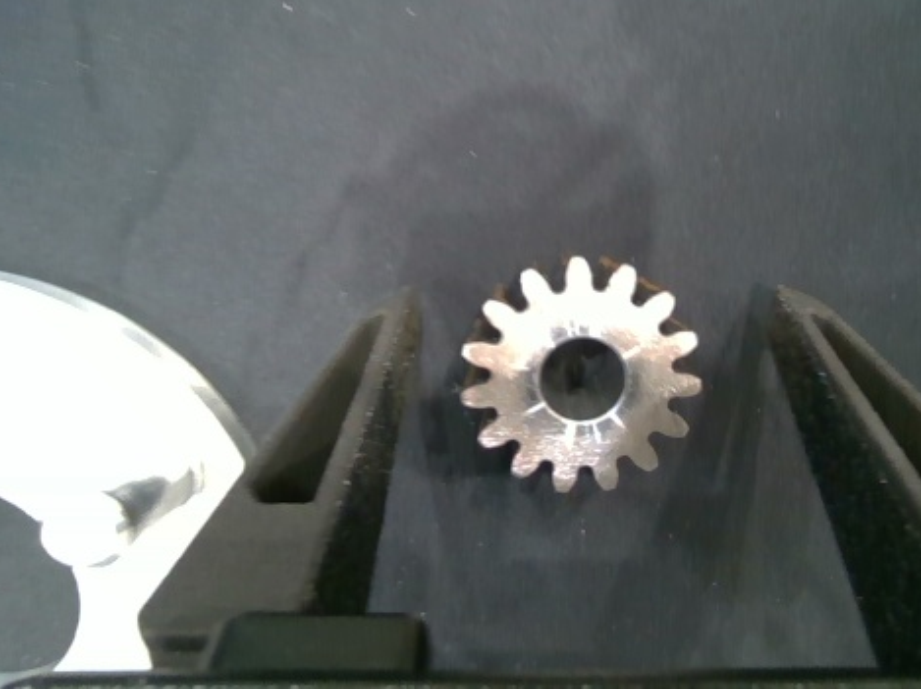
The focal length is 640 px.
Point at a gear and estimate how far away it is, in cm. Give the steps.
Position in the image: (584, 322)
Opposite edges: (570, 260), (587, 465)
Size in the image = √((587 − 570)² + (465 − 260)²) = 206 px
Real size ≈ 3.7 cm
Depth = focal length × real size ÷ size in the image = 640 × 3.7 ÷ 206 = 11.5 cm
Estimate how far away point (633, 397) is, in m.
0.112
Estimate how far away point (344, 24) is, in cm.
12.2
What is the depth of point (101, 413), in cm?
12.8
